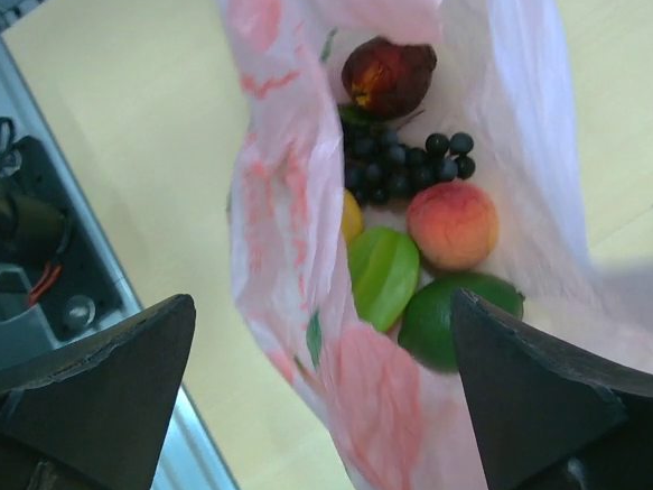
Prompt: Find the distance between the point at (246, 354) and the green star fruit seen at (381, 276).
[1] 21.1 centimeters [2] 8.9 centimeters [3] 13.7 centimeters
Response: 3

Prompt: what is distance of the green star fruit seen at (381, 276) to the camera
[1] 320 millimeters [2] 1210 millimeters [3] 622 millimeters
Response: 1

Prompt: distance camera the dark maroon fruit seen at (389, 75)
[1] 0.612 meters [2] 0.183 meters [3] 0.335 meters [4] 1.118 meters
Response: 3

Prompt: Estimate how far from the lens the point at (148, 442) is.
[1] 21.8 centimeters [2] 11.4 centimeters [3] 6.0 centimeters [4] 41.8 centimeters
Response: 2

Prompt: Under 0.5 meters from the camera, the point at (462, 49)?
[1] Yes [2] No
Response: 1

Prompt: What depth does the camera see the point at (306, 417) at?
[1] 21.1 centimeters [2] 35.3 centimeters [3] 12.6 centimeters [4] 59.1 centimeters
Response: 2

